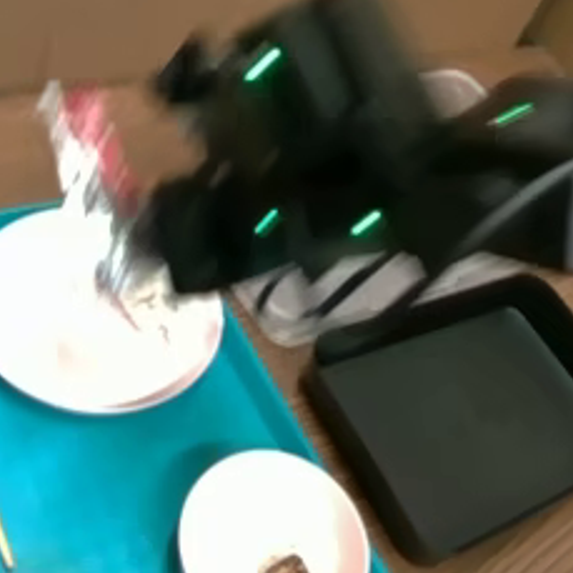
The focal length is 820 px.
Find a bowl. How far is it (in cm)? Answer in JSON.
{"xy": [266, 511], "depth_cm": 52.8}
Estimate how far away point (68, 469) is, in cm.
52.6
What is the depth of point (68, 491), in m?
0.518
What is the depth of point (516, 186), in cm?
31.2
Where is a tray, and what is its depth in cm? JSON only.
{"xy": [88, 474], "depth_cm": 52.9}
